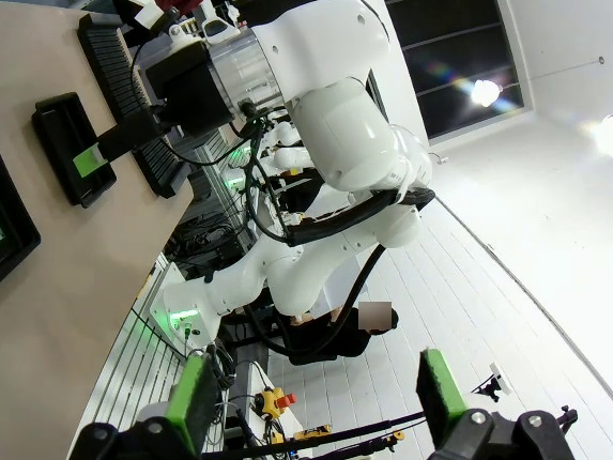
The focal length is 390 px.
In the comparison between the surface at (62, 18) and the surface at (479, 185), the closer to the camera is the surface at (62, 18).
As the crow flies, the surface at (373, 379) to the surface at (479, 185) is 235 centimeters.
The distance between the lens and the surface at (373, 379) is 246 centimeters.
The surface at (127, 192) is at a depth of 75 centimeters.
The distance from the camera to the surface at (534, 244) comes out to 270 centimeters.
